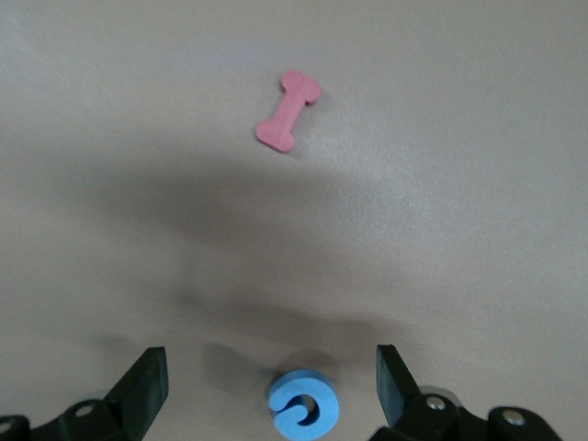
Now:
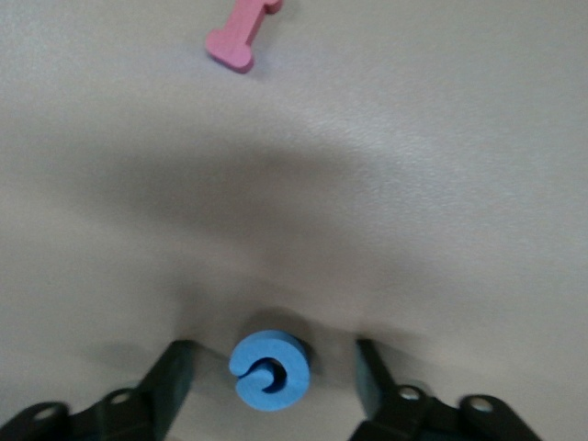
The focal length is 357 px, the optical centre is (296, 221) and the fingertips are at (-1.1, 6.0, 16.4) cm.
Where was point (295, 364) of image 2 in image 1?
[326, 399]
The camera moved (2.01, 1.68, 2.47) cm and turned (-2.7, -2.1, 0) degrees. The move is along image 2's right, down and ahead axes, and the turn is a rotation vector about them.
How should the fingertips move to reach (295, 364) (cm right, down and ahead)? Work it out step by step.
In image 1: (326, 399)
Lens distortion: small
Corrected for the turn = (326, 399) rotated by (2.7, 2.1, 0) degrees = (338, 379)
Disparity in x = 338 - 295 = 43 px
Pixels from centre = 338 - 296 = 42 px
Depth = (focal length * move right - pixels from centre * move ahead) / disparity = (357 * 2.01 - 42 * 2.47) / 43 = (717.57 - 103.74) / 43 = 613.83 / 43 = 14.3 cm
Right of the camera = (x - centre x) * depth / focal length = (295 - 296) * 14.3 / 357 = 0.0 cm
Down from the camera = (y - centre y) * depth / focal length = (364 - 221) * 14.3 / 357 = 5.7 cm
Offset = (right, down, depth) - fingertips = (0.0, 5.7, 14.3) - (-1.1, 6.0, 16.4) = (1.1, -0.3, -2.1) cm
Between the fingers? yes
